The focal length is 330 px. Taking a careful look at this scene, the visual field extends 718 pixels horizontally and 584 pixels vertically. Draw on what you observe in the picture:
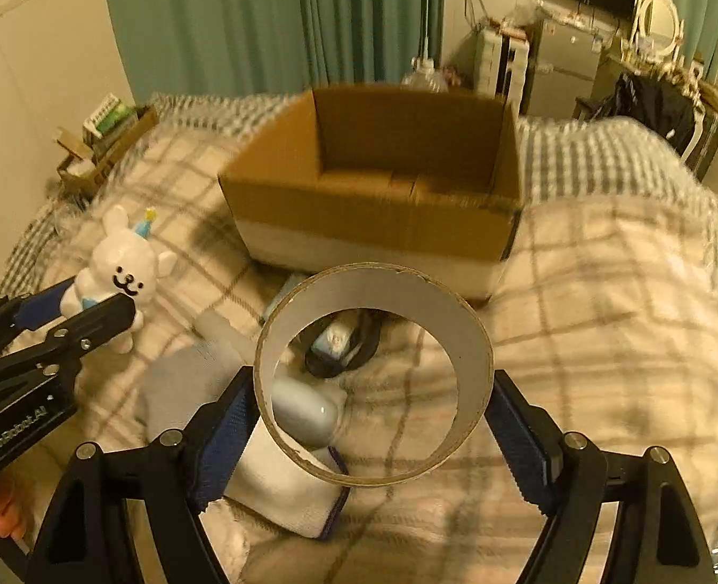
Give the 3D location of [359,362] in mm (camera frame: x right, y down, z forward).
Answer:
(0, 51, 235)

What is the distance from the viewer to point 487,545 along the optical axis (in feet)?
0.343

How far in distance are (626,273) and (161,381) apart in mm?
329

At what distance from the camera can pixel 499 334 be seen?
217 millimetres

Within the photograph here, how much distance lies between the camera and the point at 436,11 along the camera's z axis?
4.866 feet

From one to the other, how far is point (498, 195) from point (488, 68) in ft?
5.569

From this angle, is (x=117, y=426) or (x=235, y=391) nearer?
(x=235, y=391)

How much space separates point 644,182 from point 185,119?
604 mm

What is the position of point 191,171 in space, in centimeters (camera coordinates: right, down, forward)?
(-19.1, -13.3, 31.8)

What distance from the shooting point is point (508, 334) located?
0.701 ft

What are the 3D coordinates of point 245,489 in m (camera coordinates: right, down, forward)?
(-0.057, 0.098, 0.136)

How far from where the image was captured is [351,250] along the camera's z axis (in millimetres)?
235

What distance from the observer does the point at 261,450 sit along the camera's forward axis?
147mm

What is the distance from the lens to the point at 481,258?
207mm

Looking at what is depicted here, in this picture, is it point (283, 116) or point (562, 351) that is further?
point (283, 116)

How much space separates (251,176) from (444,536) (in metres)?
0.288

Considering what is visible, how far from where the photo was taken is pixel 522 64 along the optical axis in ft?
4.274

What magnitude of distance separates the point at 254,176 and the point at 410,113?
0.177 metres

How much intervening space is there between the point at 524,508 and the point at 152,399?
19.2 cm

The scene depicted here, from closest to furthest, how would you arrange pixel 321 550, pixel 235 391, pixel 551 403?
pixel 235 391, pixel 321 550, pixel 551 403

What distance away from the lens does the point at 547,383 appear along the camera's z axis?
0.154m

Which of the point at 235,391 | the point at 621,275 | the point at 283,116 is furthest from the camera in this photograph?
the point at 283,116
